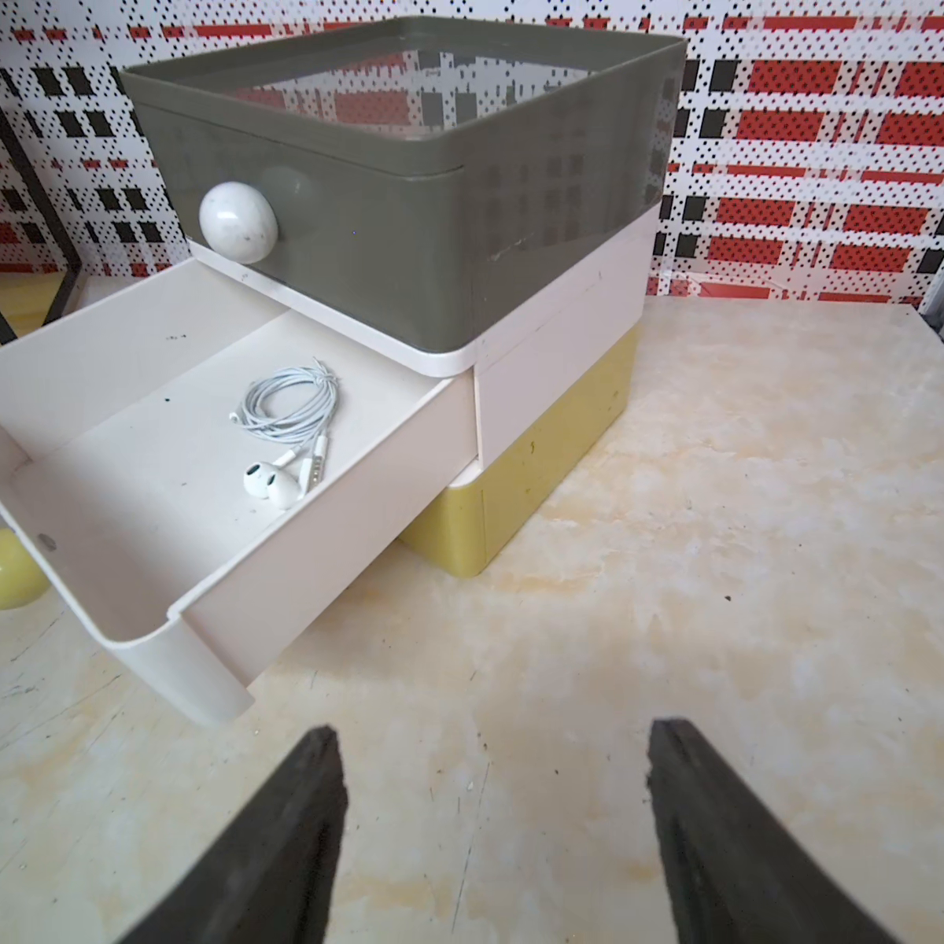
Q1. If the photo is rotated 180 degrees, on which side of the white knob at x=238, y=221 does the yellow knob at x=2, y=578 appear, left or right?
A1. Right

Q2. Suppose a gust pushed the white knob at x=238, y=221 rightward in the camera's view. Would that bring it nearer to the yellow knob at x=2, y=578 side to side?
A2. No

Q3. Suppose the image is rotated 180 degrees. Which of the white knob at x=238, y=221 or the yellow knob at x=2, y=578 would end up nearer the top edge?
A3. The yellow knob

